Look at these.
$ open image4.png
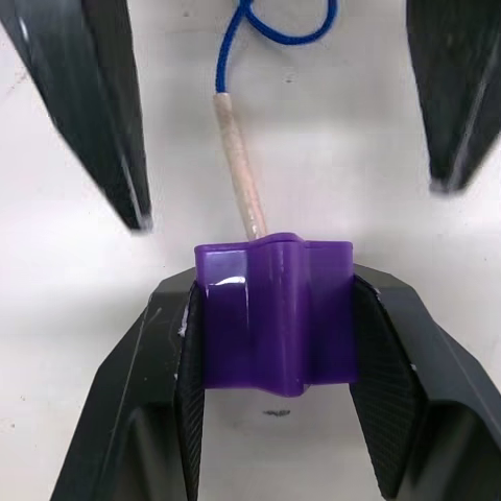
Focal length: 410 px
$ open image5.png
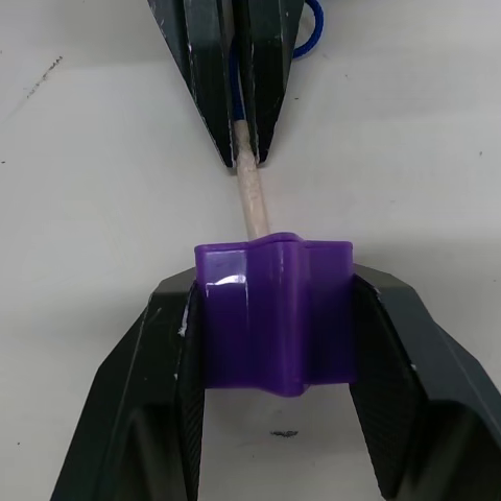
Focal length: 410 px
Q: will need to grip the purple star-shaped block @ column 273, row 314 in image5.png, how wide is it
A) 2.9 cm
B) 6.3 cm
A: A) 2.9 cm
